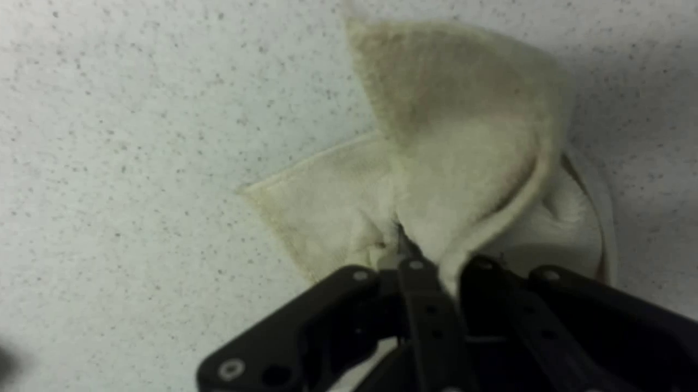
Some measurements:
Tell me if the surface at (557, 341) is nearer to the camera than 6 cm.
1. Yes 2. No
2. No
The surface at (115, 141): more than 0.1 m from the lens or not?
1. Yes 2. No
1. Yes
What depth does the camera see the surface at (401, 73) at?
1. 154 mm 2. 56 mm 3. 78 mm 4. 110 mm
1. 154 mm
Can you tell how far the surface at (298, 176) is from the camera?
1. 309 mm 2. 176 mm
2. 176 mm
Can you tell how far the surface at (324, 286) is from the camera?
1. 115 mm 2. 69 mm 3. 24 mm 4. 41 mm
1. 115 mm
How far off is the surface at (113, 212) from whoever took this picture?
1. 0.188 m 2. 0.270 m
1. 0.188 m
